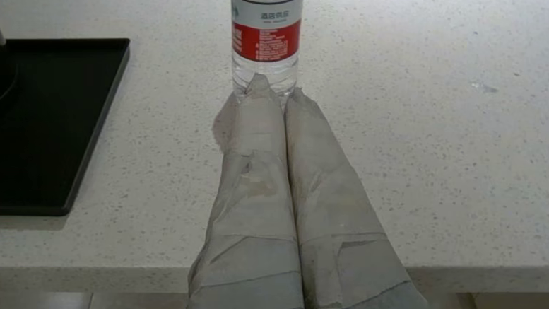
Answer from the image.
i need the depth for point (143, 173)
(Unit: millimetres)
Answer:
~381 mm
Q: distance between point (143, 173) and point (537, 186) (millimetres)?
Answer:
~326 mm
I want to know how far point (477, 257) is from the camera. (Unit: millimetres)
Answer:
~337 mm
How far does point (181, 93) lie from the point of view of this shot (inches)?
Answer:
~18.0 in
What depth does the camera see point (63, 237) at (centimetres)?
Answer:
~33.4 cm
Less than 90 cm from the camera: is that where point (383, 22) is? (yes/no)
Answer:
Yes
